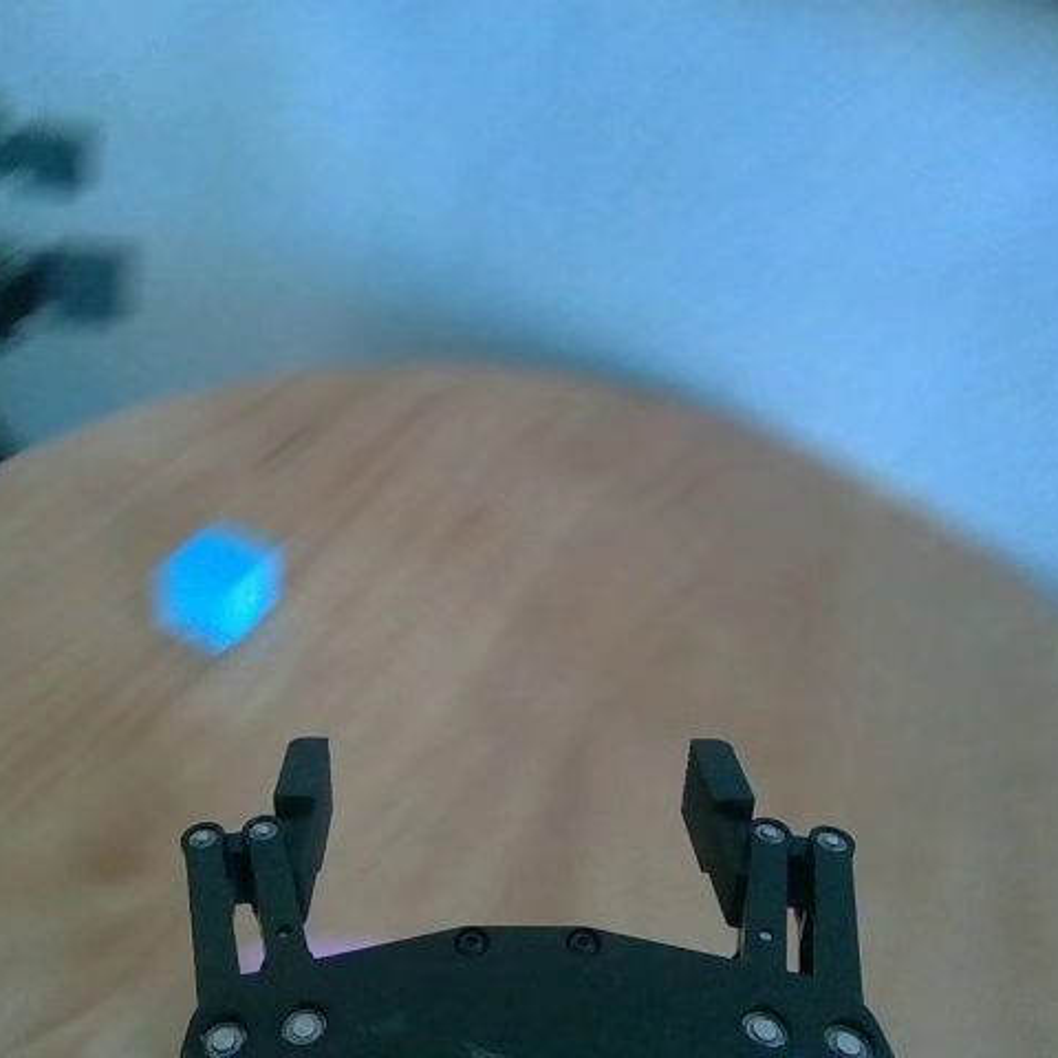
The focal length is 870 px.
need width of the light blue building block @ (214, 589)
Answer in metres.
0.044
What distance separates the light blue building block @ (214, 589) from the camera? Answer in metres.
0.322
